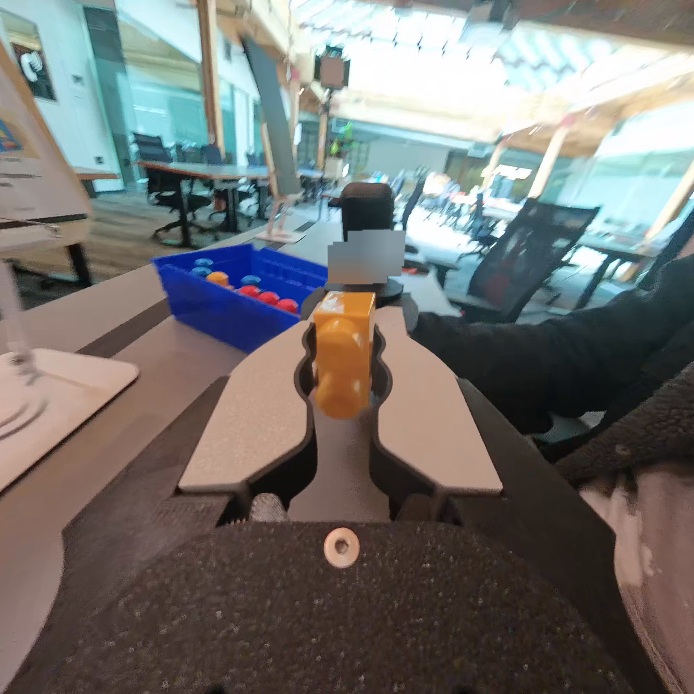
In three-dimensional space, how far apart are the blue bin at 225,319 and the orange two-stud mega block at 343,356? Looks like 33.3 cm.
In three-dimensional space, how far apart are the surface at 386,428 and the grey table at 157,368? Looks like 40.4 cm.
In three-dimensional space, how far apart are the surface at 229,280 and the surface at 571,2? Looks like 572.6 cm.
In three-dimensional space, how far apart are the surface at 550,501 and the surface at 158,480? Looks like 8.3 cm.
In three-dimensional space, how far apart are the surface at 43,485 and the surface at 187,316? Looks like 28.0 cm.
